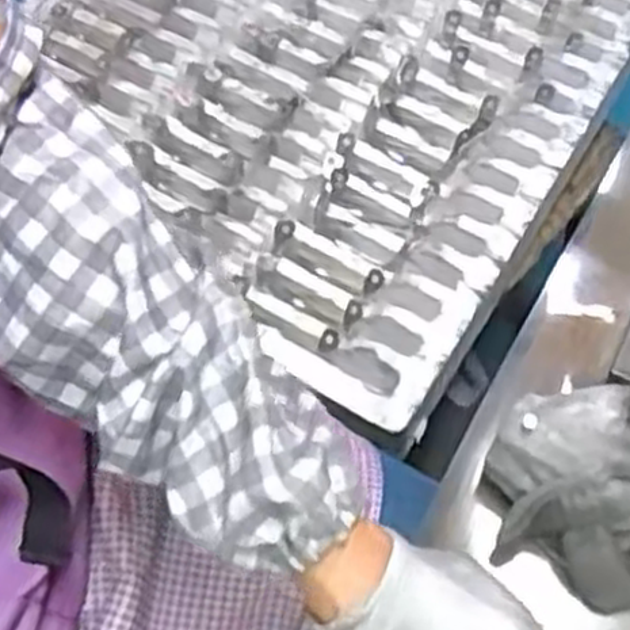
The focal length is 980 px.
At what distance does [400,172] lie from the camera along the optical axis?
2.921 feet

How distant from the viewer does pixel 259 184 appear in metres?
0.84

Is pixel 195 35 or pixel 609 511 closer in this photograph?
pixel 609 511

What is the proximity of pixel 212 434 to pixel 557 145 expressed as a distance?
556 mm

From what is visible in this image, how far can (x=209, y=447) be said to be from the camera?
39.5 centimetres

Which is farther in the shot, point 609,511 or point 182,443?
point 609,511

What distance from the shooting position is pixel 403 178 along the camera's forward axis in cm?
88.9

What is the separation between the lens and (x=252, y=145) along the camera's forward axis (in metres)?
0.88

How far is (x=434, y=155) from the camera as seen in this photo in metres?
0.89

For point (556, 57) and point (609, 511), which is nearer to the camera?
point (609, 511)

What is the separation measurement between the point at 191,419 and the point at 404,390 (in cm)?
39.6

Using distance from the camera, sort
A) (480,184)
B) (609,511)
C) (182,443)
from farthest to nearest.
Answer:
(480,184)
(609,511)
(182,443)

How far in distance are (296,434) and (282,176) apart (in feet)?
1.54

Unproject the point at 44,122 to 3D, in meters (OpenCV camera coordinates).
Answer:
(-0.108, -0.077, 0.386)

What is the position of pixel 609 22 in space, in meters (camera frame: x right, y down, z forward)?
(0.283, -0.280, 0.908)

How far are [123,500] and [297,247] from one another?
1.233 ft

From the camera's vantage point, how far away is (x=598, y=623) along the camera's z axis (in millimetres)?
464

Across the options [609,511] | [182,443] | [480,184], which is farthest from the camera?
[480,184]

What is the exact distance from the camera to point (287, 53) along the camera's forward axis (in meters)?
0.93

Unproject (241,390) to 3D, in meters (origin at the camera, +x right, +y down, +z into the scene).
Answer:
(-0.028, 0.028, 0.383)

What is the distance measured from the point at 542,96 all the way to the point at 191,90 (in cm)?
32.5

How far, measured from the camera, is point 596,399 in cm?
45.6

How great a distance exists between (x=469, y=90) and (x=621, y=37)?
0.502 ft
